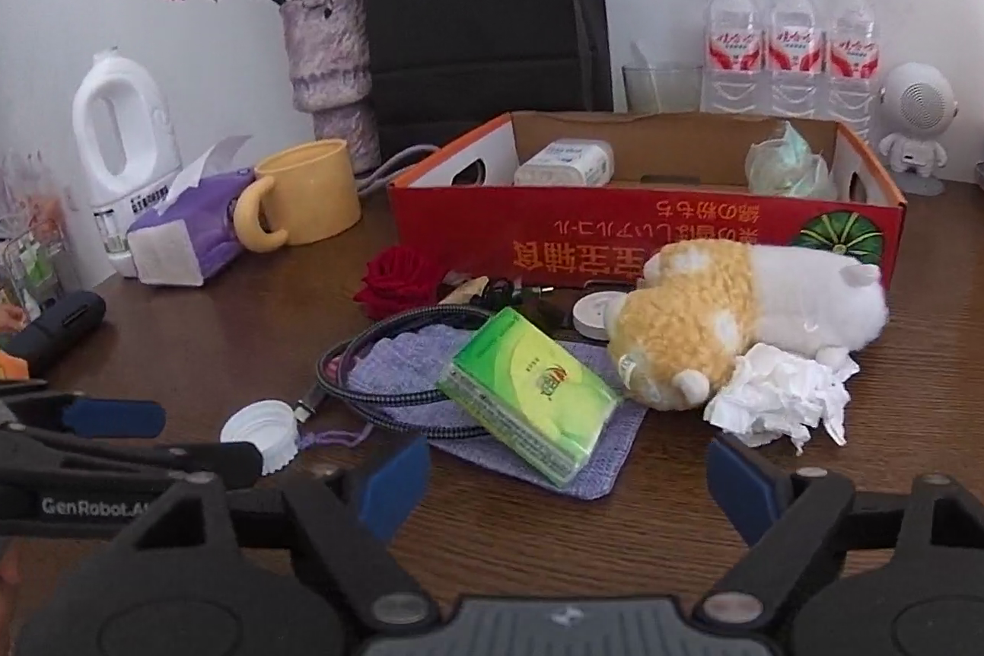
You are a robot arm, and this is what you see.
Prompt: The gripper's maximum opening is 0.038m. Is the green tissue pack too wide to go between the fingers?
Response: yes

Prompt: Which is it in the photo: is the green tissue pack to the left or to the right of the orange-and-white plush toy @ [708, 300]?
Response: left

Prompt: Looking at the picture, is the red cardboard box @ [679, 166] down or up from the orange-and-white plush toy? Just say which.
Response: up

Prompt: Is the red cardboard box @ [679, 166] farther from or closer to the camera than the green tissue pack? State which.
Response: farther

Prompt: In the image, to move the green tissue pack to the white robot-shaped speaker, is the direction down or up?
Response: up

